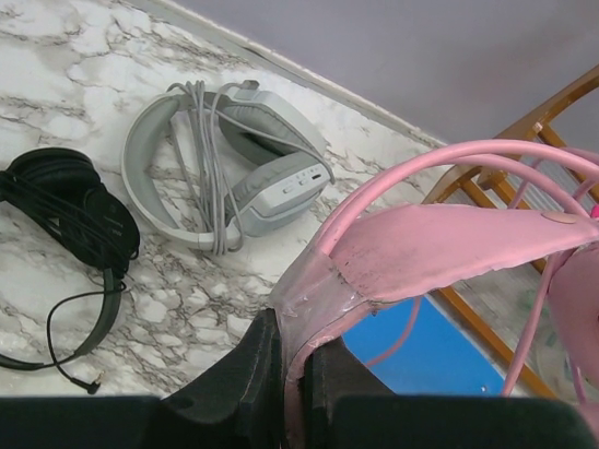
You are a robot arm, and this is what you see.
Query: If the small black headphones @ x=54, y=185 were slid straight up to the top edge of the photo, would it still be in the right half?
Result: No
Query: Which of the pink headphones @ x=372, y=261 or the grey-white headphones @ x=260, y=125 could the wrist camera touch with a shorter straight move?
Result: The pink headphones
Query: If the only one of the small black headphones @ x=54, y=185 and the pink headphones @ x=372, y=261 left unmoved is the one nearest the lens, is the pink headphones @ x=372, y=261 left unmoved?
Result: Yes
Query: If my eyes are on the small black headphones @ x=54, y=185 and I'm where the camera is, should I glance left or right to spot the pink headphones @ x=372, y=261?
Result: Right
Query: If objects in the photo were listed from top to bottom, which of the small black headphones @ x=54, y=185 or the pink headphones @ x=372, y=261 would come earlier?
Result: The small black headphones
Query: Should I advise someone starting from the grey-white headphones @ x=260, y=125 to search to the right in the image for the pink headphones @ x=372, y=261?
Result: Yes
